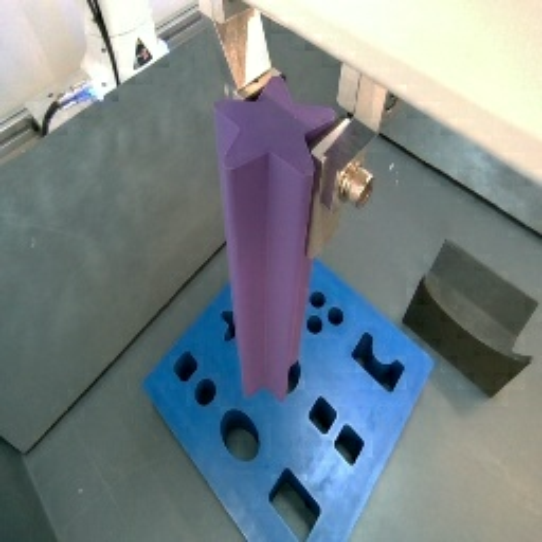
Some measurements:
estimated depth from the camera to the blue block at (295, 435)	33.2 cm.
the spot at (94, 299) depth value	40.5 cm.
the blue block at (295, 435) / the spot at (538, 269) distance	40.8 cm.
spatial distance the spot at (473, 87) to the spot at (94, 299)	42.6 cm.
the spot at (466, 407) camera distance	38.8 cm.
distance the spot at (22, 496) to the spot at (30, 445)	4.9 cm.
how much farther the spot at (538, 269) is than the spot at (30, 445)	9.5 cm.
